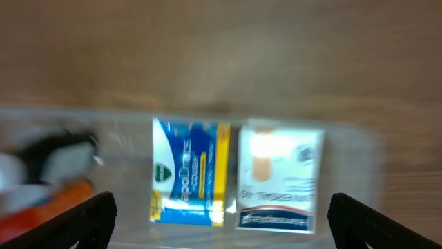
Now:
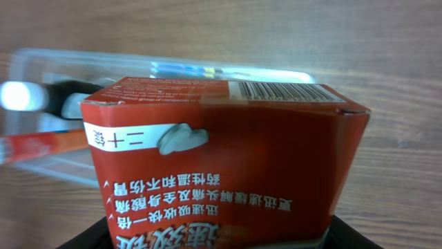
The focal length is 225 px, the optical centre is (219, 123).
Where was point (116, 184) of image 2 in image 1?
moved
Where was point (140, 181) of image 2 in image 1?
moved
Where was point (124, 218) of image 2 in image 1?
moved
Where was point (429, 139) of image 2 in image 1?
[441, 160]
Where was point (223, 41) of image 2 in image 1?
[233, 68]
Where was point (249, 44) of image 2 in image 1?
[263, 71]
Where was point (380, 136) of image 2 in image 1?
[398, 161]
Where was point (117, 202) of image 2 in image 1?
moved
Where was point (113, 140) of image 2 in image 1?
moved
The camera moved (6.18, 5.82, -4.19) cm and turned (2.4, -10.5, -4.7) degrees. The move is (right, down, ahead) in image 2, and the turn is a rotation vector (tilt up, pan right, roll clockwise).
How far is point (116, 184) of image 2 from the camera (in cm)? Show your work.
In image 1: it moved, so can't triangulate
Depth ≈ 5.6 cm
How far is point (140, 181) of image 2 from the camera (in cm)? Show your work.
In image 1: it moved, so can't triangulate
Depth ≈ 5.7 cm
